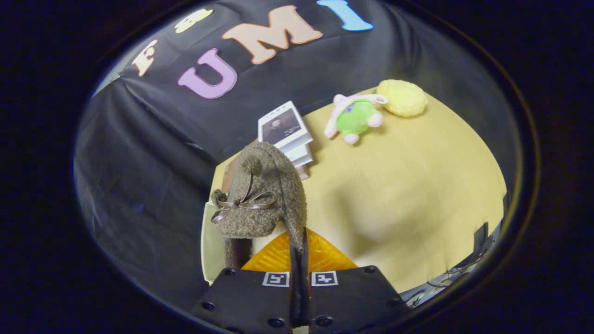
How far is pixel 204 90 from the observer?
591 millimetres

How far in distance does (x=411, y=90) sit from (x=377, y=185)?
362 millimetres

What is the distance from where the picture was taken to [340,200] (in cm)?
37.7

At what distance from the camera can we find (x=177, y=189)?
597mm

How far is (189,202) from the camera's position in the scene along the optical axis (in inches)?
24.81

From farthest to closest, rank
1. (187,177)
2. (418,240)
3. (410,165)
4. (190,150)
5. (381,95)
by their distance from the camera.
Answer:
(190,150), (187,177), (381,95), (410,165), (418,240)

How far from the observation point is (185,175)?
685mm

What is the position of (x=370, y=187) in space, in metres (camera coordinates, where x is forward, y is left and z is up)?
(0.353, -0.175, -0.042)

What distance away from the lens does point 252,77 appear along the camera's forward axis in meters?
0.585

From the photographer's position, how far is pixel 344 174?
0.412 m

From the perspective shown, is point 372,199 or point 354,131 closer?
point 372,199

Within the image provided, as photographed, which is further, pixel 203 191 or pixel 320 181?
pixel 203 191

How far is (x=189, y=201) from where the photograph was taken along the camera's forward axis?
632mm

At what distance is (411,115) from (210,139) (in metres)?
1.075

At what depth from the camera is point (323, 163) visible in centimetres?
46.9

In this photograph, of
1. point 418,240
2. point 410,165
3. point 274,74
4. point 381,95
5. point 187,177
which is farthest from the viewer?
point 187,177

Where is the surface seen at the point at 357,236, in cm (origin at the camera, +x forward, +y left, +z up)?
(30.7, -13.1, -16.8)

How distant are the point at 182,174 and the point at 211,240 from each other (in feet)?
1.932

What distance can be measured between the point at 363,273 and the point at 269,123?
1.905ft

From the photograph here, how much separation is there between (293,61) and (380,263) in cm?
90.2

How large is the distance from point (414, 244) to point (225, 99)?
1024mm

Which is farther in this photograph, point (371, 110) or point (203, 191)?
point (203, 191)

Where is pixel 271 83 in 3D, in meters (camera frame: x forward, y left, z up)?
(0.629, 0.146, 0.516)
